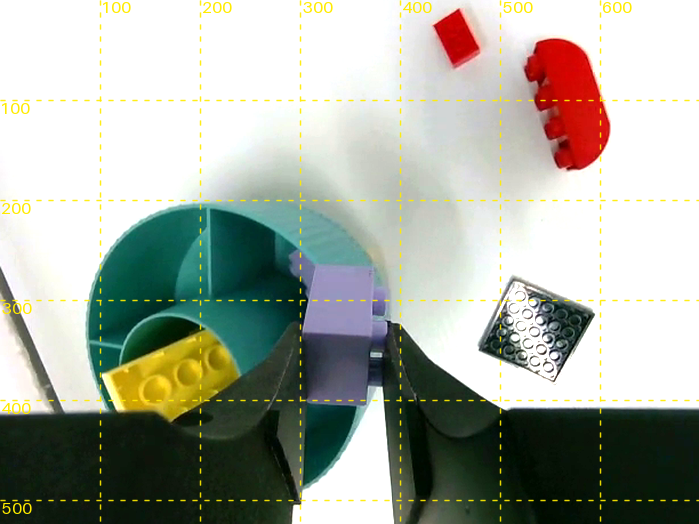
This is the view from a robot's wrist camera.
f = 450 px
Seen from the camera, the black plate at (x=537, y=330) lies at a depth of 0.257 m.
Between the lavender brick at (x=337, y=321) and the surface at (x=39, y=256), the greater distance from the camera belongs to the surface at (x=39, y=256).
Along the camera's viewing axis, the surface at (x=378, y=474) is 0.302 m out.
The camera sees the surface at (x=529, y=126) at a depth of 0.243 m.
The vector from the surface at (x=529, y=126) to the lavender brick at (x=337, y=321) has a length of 0.176 m.
